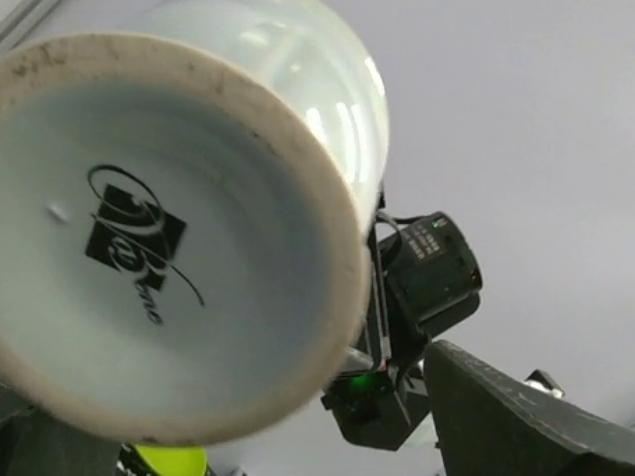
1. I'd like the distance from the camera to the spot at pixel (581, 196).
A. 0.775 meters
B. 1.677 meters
A
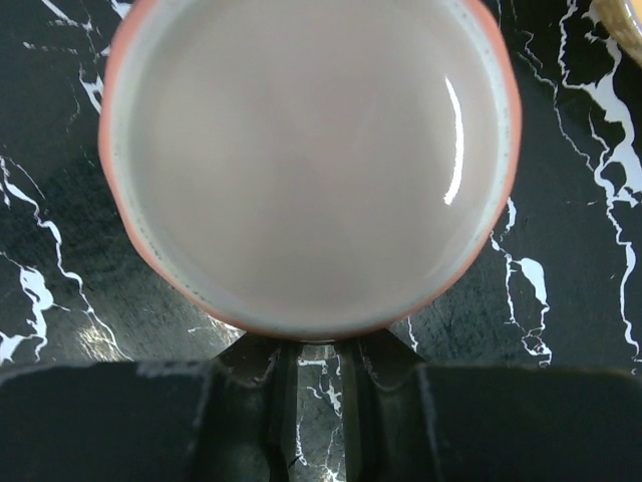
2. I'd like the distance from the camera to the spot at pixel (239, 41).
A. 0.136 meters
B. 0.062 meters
B
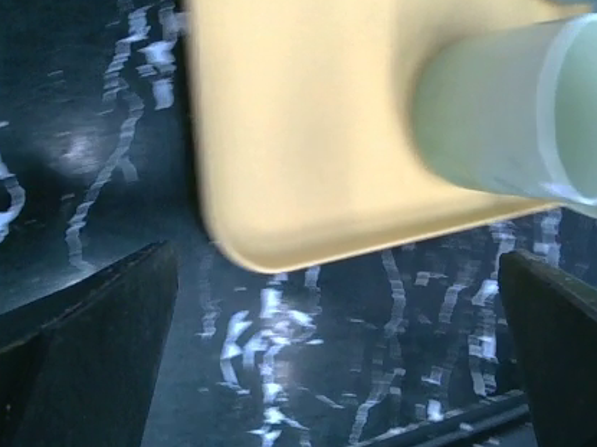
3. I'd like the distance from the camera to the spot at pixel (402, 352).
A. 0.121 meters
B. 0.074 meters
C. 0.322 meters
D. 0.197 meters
C
